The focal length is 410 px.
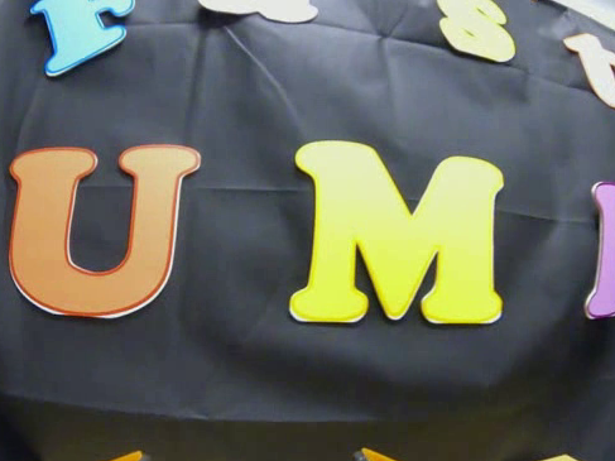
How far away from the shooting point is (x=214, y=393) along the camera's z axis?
21.83 inches

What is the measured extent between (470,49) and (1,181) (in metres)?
0.96

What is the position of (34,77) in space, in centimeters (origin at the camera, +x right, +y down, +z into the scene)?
(-52.2, -38.2, 62.7)

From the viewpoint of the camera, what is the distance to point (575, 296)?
664 mm

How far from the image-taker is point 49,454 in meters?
0.53

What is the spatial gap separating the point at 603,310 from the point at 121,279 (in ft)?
2.97

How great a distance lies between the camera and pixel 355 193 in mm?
612

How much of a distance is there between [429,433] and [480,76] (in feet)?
2.56

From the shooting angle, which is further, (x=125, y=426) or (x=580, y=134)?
(x=580, y=134)

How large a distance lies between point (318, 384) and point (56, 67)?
83.3cm

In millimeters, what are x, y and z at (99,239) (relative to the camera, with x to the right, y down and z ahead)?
(-329, 6, 582)

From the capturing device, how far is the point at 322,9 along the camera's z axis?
2.346ft

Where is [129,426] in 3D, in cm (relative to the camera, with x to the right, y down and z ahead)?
(-28.5, 35.1, 53.1)

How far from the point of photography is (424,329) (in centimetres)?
60.4

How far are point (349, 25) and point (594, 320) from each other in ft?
2.71

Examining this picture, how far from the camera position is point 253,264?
58.5 centimetres

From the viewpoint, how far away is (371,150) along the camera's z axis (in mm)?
634

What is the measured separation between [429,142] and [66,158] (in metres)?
0.61

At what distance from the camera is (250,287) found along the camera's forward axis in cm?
57.7

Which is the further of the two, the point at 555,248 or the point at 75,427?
the point at 555,248
